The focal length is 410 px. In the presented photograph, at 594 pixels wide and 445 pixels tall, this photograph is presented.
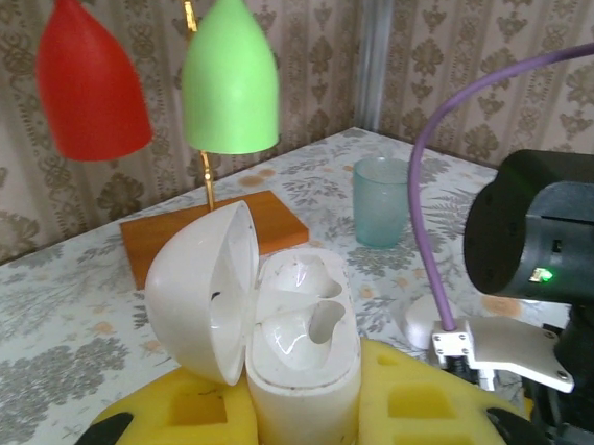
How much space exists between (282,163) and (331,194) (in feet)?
0.453

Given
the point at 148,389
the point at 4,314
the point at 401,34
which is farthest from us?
the point at 401,34

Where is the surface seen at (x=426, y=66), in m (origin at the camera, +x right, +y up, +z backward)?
(0.256, 0.309, -0.792)

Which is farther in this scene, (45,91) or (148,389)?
(45,91)

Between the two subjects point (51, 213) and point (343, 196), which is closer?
point (51, 213)

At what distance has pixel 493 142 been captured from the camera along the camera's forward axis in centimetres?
76.0

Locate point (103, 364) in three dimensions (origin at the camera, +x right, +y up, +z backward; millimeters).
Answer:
(-170, -125, -359)

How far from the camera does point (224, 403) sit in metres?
0.065

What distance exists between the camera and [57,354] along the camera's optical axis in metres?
0.366

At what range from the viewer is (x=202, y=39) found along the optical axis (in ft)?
0.978

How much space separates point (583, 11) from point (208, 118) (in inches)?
24.34

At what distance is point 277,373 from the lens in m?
0.065

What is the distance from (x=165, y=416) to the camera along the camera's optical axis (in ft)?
0.203

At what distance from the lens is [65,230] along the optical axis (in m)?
0.529

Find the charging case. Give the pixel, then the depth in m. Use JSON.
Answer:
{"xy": [299, 372], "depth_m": 0.065}

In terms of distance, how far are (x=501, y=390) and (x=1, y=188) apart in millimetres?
550

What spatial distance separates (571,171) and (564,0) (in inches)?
24.00

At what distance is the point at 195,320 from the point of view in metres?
0.061
